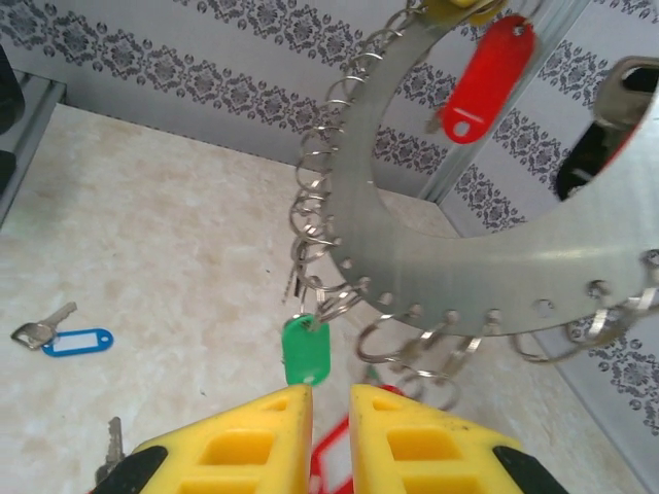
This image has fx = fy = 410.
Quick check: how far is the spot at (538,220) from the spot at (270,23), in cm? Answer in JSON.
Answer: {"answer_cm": 63.8}
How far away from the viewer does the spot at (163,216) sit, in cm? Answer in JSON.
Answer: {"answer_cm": 47.8}
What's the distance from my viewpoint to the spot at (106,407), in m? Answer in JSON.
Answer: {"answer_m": 0.298}
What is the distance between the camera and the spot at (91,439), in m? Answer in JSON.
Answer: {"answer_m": 0.278}
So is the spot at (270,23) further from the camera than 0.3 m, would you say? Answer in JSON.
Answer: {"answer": true}
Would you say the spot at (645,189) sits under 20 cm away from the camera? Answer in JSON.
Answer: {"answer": true}
